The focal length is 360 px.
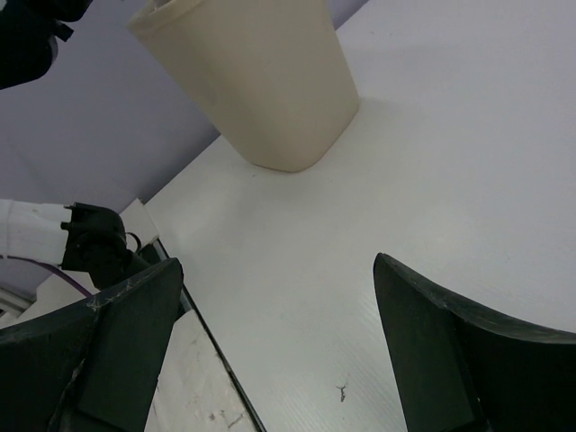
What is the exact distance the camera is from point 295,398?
315 millimetres

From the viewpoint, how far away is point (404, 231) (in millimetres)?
367

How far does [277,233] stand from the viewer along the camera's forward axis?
46.4 cm

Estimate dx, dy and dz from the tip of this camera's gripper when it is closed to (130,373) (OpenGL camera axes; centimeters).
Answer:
(-4.0, -2.5, 4.8)

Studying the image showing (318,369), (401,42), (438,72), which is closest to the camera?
(318,369)

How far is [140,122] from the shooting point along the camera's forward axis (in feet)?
2.28

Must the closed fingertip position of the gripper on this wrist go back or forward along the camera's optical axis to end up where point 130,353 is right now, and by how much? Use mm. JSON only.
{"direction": "back", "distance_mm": 48}

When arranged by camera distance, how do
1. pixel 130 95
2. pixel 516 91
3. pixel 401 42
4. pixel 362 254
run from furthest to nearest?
pixel 130 95
pixel 401 42
pixel 516 91
pixel 362 254

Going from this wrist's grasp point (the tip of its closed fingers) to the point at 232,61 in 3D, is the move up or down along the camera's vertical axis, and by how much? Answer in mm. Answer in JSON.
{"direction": "up", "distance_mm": 197}

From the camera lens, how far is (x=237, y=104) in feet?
1.50

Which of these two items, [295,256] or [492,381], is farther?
[295,256]

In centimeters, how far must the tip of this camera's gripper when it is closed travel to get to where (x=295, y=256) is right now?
27.5

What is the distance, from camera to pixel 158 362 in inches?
4.77

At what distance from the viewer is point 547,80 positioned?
399 mm

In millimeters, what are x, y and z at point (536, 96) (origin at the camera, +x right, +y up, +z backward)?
(275, 136, -392)

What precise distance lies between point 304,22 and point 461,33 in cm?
27.6

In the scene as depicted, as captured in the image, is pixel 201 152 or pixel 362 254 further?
pixel 201 152

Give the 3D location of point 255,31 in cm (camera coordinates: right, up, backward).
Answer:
(-3.8, 20.5, -38.7)

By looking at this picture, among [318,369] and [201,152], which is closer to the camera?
[318,369]

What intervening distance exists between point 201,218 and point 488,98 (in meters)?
0.44

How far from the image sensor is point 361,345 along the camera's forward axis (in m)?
0.32

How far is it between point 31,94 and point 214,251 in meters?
0.42

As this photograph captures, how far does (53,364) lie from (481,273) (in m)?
0.31

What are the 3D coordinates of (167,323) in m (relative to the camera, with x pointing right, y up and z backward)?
(-0.045, -0.039, -0.130)

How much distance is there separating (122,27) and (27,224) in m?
0.41

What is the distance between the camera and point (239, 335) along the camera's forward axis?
0.39 metres

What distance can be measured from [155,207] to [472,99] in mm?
565
